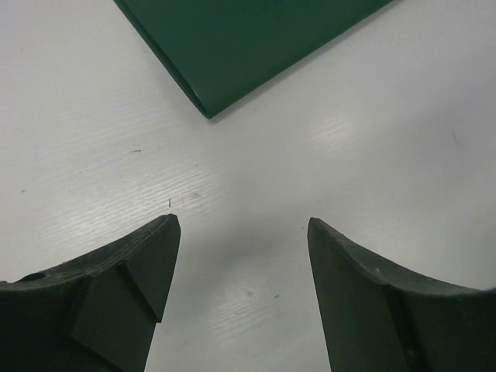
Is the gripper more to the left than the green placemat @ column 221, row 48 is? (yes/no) no
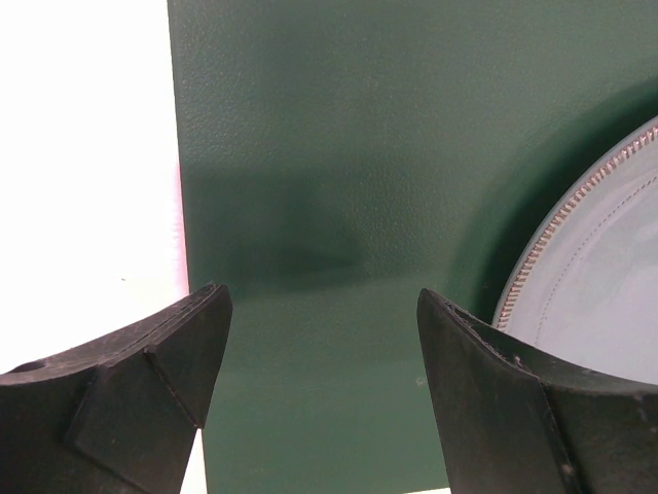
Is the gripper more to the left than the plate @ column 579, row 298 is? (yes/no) yes
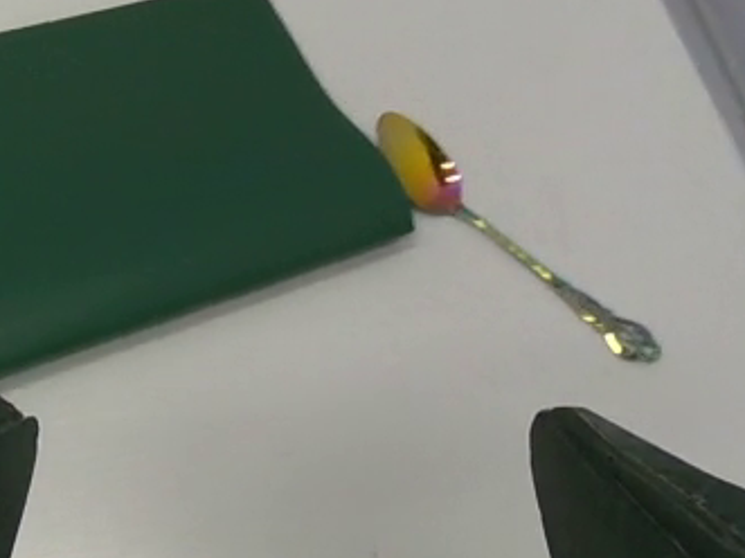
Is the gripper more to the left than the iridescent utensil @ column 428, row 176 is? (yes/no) yes
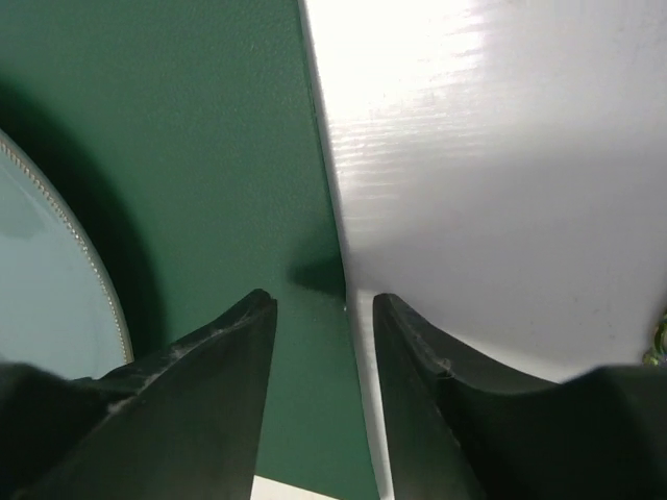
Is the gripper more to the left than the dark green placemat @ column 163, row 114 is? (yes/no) no
